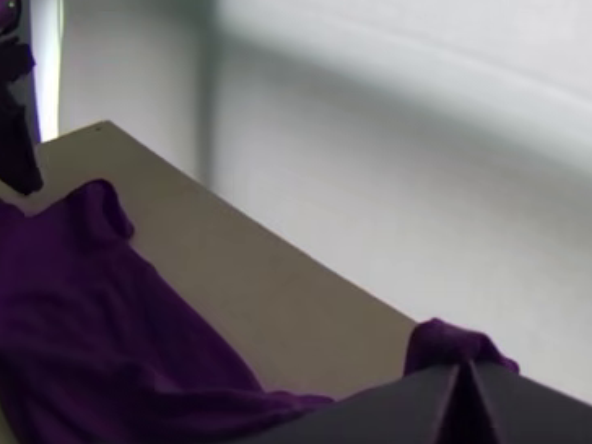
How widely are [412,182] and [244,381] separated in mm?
248

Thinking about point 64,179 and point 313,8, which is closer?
point 313,8

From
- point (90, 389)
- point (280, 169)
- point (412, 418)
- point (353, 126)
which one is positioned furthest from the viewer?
point (280, 169)

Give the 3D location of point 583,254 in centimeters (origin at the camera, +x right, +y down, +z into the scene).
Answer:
(23.2, 2.7, 41.3)

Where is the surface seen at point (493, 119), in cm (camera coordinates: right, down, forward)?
(15.8, -8.5, 42.9)

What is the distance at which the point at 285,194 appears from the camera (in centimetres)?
64.9

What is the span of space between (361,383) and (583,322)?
0.666 ft

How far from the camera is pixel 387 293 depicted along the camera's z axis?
0.590 meters

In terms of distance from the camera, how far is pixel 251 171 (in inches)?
26.77

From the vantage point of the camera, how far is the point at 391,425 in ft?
0.202

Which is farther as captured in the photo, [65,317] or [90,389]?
[65,317]

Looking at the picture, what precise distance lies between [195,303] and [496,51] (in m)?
0.324

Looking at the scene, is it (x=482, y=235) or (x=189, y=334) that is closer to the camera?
(x=189, y=334)

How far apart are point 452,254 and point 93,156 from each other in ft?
1.542

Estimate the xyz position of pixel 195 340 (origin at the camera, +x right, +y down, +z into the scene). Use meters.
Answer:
(-0.076, 0.084, 0.398)

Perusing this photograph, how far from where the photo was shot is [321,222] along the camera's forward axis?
0.623 meters

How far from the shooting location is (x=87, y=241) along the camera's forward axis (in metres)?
0.483

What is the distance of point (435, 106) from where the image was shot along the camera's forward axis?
466 mm

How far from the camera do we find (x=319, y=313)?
47.3 cm

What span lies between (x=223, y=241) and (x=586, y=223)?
1.114 feet

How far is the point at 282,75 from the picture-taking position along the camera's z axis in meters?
0.585

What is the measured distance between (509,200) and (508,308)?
10.8cm

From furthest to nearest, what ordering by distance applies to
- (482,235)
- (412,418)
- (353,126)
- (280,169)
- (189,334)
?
(280,169) → (353,126) → (482,235) → (189,334) → (412,418)
